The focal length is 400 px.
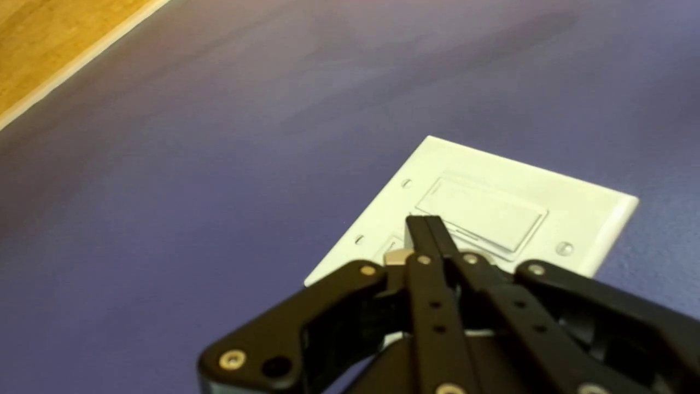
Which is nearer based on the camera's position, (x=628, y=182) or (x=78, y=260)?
(x=628, y=182)

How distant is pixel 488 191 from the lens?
22.0cm

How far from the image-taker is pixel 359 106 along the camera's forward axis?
1.071 feet

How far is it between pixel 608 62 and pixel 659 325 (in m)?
0.200

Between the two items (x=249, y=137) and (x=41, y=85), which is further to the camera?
(x=41, y=85)

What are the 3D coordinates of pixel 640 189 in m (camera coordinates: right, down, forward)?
(0.133, -0.004, 0.186)

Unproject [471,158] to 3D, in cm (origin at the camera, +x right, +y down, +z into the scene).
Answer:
(7.1, -2.4, 23.9)

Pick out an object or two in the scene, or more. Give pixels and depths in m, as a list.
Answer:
- slim strip [466,236]: 0.210 m

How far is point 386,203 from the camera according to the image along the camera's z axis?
0.814ft

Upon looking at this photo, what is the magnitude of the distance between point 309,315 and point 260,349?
15 mm

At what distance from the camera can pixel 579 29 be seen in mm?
269

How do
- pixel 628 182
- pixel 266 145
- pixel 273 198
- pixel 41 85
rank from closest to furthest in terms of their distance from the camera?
pixel 628 182
pixel 273 198
pixel 266 145
pixel 41 85

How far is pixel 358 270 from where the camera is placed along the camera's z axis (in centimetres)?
11.8

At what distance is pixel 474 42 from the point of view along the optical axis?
1.021 ft

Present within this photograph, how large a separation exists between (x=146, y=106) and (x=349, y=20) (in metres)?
0.316

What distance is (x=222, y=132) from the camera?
0.406 m

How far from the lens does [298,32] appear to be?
0.490 m
